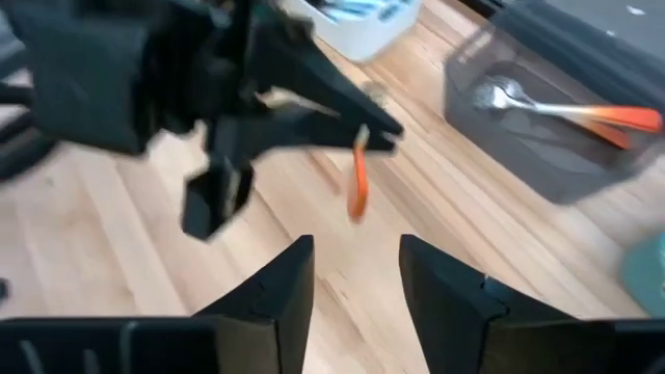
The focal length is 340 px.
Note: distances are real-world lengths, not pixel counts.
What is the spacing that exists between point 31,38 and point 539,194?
1.344 feet

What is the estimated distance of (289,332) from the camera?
0.066m

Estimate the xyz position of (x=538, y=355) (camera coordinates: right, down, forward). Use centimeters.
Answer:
(3.0, 2.4, 4.8)

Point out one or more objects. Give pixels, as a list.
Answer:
- glossy orange handle (357, 187)

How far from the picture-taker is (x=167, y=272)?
38.6 cm

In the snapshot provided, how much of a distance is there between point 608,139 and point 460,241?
19.4 cm

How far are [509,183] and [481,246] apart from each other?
0.262ft

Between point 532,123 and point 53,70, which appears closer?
point 53,70

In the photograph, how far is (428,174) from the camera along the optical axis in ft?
1.263

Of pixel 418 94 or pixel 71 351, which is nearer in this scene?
pixel 71 351

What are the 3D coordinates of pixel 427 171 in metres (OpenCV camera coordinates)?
(0.112, -0.019, 0.386)

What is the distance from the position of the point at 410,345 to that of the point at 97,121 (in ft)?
1.020

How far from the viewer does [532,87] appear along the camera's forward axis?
0.402 m

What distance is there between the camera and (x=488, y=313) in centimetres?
6.1

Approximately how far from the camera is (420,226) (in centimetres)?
36.3

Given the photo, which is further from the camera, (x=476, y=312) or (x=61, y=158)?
(x=61, y=158)

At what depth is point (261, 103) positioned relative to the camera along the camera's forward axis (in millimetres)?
173

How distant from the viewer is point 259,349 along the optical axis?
0.153 ft
